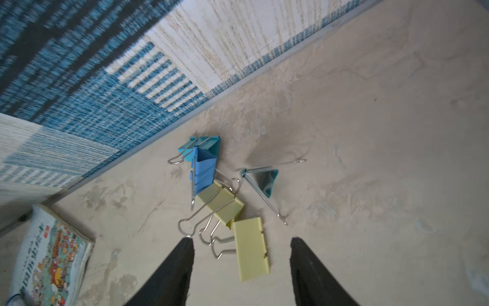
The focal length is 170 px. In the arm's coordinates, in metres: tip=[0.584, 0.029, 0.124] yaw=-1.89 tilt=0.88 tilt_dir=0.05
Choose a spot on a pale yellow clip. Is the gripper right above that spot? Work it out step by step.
Pale yellow clip: at (251, 249)
Spot straight below the gripper: (282, 233)
Gap right in the image ~ -0.029 m
Gap up in the image ~ -0.014 m
Image right, in the arm's axes = (cos(yaw), sin(yaw)) = (cos(-1.89), sin(-1.89)) = (-0.314, -0.949)
Image up, in the arm's axes = (-sin(yaw), cos(yaw)) = (0.949, -0.314)
Move = gap right * image right + gap up * image up = -0.029 * (-0.314, -0.949) + (-0.014) * (0.949, -0.314) = (-0.004, 0.032) m
Target = tip + move = (0.584, 0.029) + (-0.004, 0.032) = (0.580, 0.061) m
Distance to move = sqrt((-0.004)**2 + 0.032**2) = 0.032 m
Lined up (within 0.02 m)? 0.032 >= 0.02, so no
